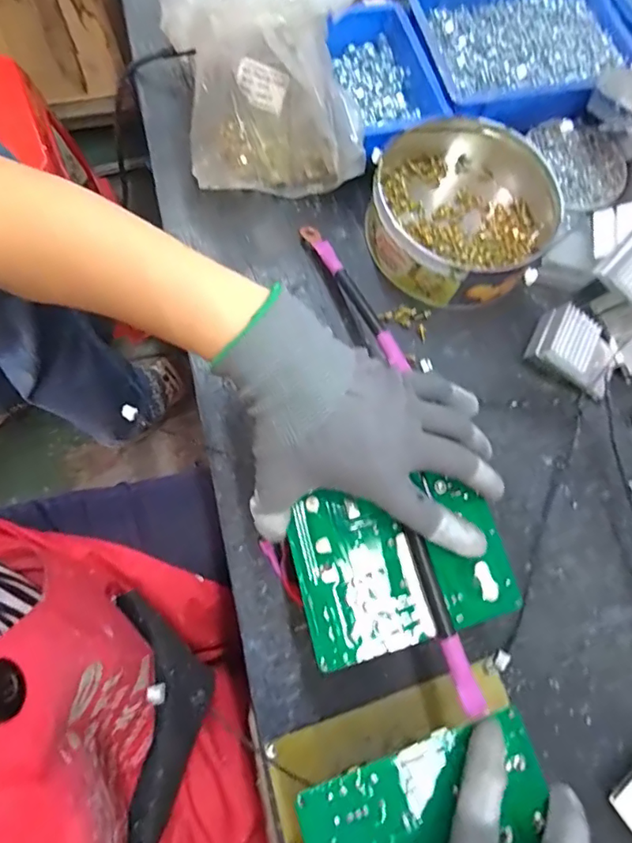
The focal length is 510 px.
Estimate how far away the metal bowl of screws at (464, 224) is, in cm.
43.3
